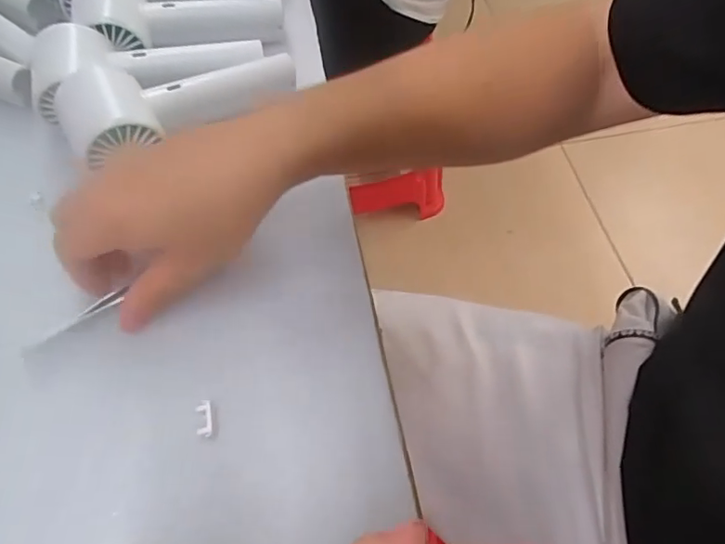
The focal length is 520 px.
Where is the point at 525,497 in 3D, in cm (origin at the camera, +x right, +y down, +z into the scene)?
(13.3, 18.3, 42.7)

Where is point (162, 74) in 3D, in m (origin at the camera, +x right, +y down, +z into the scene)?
(-0.142, -0.140, 0.371)

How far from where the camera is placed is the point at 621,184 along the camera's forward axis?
3.492 ft

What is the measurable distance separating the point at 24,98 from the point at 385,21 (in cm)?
54.0

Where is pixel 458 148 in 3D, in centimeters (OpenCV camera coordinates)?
(5.9, -7.6, 32.5)

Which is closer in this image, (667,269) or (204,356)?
(204,356)

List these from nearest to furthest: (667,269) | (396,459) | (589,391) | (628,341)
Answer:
1. (396,459)
2. (628,341)
3. (589,391)
4. (667,269)

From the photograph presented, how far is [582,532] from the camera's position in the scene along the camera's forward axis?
0.402m

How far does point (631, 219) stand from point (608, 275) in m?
0.127

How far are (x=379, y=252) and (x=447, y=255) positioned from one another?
152mm

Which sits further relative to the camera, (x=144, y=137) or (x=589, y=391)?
(x=589, y=391)

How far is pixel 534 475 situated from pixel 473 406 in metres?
0.073

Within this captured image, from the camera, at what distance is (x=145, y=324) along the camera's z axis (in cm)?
29.6

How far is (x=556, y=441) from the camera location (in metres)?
0.443

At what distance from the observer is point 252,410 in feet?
0.926

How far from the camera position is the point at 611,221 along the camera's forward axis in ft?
3.624

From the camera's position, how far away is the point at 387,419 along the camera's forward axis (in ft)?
0.928

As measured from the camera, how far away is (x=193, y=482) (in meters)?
0.265

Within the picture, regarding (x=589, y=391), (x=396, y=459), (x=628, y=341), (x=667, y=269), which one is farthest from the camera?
(x=667, y=269)

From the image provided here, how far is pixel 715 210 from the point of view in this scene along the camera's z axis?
3.464 feet

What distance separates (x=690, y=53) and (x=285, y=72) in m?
0.248

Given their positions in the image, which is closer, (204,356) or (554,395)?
(204,356)

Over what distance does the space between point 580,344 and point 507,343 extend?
0.207ft
